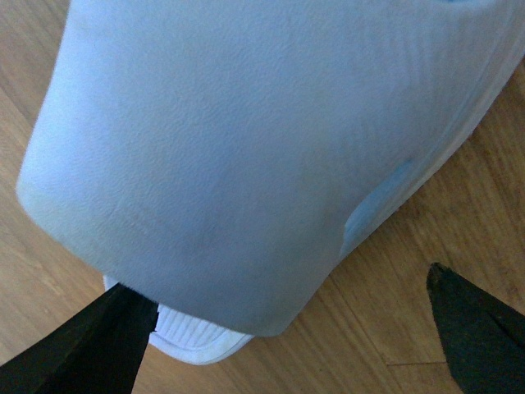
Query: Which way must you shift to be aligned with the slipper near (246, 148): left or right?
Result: Should be left.
